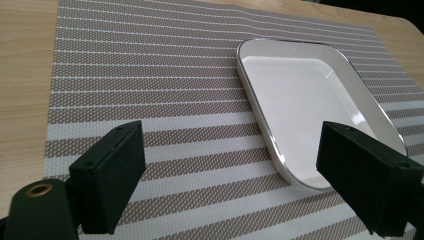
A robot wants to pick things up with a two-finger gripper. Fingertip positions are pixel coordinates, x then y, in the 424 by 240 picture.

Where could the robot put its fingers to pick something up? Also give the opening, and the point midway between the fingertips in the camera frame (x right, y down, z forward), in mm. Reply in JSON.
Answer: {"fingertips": [[271, 35], [293, 70]], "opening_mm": 53, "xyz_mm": [79, -76, 244]}

